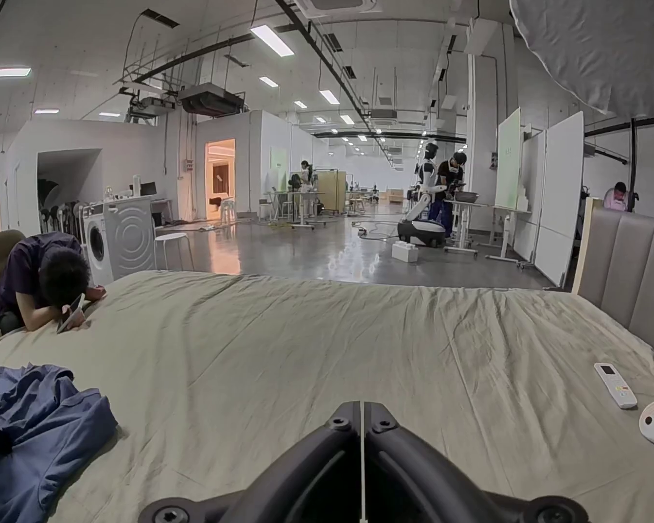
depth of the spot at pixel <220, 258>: 11.8 ft.
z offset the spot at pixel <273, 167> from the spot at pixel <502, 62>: 10.0 ft.
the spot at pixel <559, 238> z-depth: 6.9 ft.
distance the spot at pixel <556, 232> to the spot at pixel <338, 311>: 9.0 ft.
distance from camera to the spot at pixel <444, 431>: 1.0 ft.
